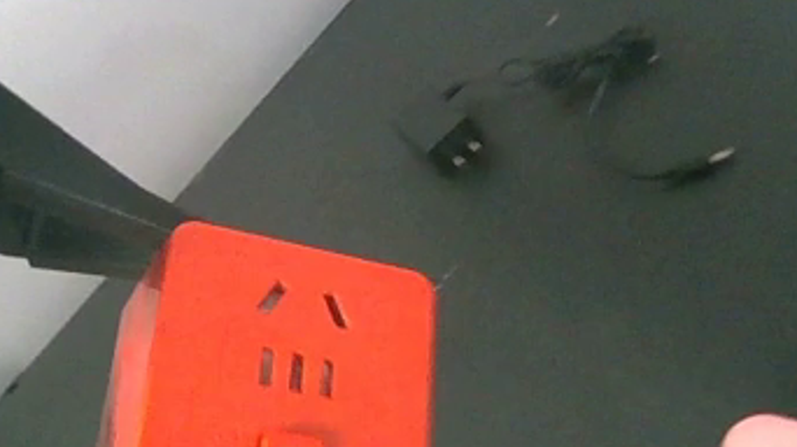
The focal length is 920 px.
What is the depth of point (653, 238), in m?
0.452
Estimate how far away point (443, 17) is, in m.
0.650
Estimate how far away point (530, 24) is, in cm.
59.4
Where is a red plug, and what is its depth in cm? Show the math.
Location: (269, 403)
Edges: (115, 369), (429, 426)
Size in pixels = sqrt((429 - 115)^2 + (426 - 369)^2) = 319 px
Actual size: about 6.5 cm
Depth = focal length * actual size / size in pixels = 920 * 6.5 / 319 = 18.7 cm
